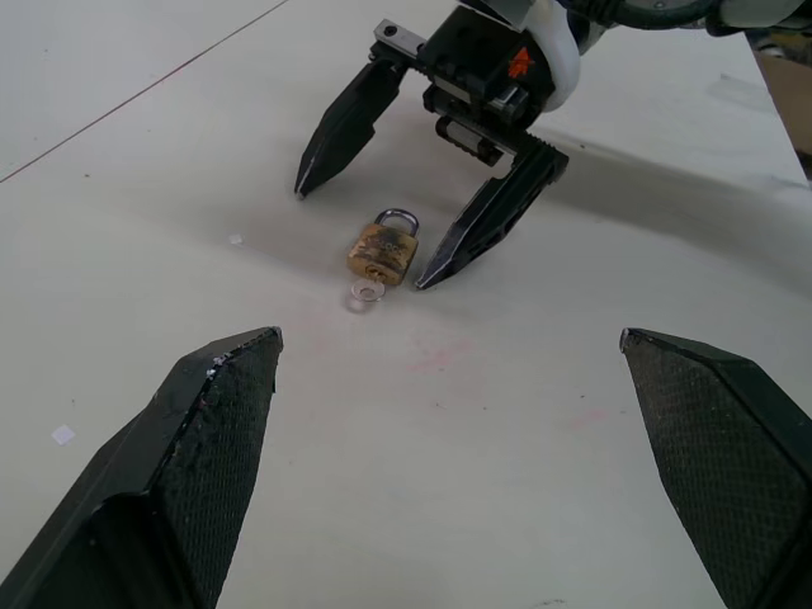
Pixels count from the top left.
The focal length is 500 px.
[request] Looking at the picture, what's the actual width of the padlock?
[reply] Just about 0.9 inches.
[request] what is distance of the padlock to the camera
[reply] It's roughly 7.8 inches from the lens.
